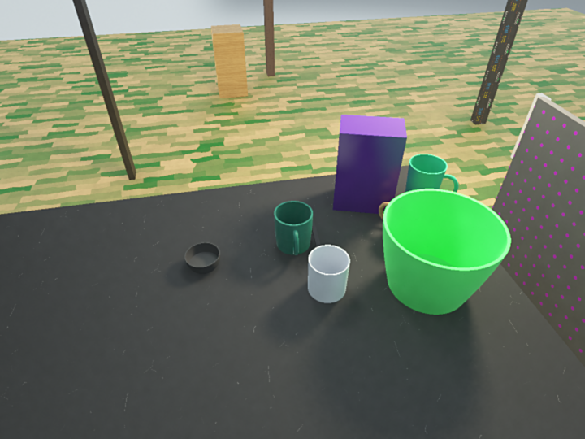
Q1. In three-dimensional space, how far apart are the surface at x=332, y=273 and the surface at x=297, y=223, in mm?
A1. 155

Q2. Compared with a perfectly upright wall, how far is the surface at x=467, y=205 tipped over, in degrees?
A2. 6

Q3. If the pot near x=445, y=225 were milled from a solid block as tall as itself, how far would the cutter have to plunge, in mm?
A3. 153

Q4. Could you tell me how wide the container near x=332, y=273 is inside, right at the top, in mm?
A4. 76

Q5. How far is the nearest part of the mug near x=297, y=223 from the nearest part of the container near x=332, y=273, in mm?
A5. 47

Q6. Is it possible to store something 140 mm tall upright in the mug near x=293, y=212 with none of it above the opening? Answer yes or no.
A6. no

